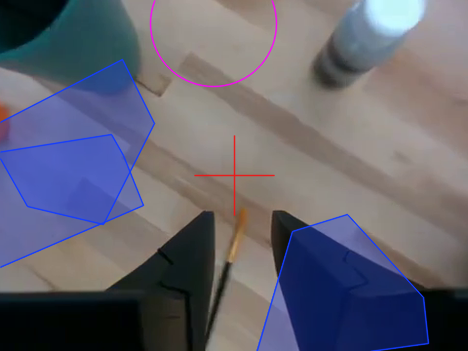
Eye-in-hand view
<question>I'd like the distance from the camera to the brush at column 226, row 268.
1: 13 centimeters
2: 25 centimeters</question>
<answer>2</answer>
